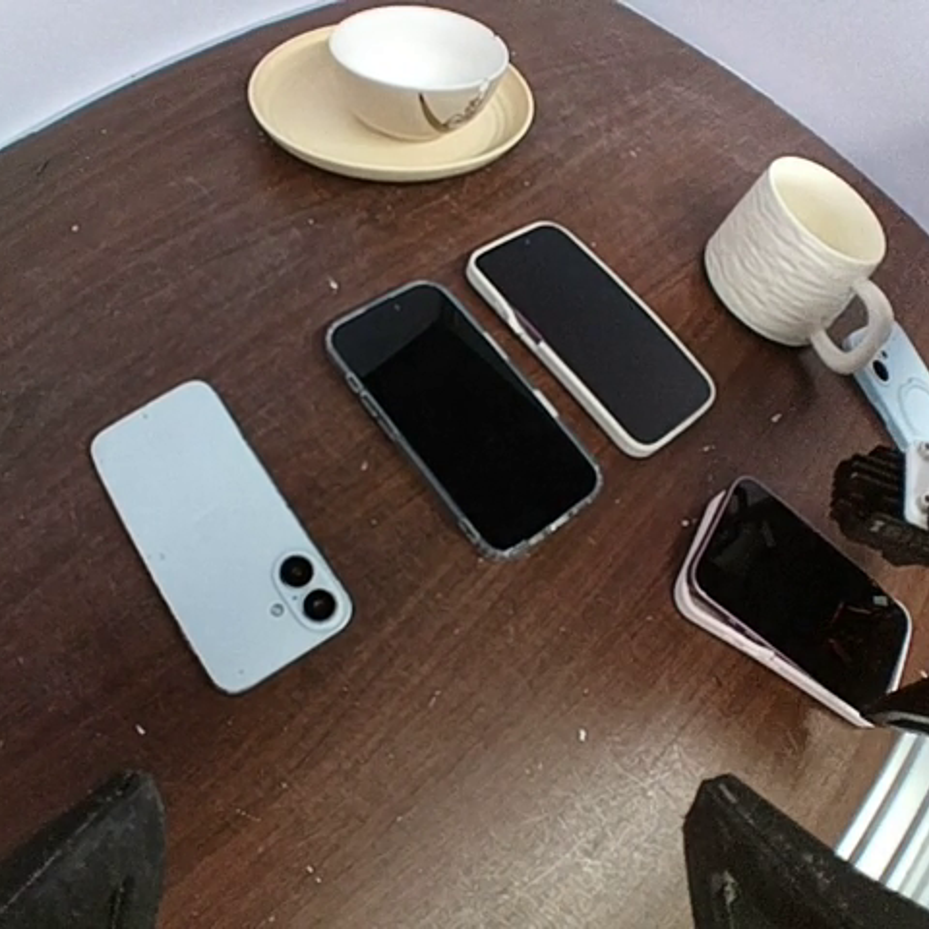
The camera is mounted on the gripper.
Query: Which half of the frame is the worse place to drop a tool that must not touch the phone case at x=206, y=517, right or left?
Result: left
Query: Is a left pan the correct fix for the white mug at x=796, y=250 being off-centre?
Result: no
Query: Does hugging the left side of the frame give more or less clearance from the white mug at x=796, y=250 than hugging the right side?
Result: more
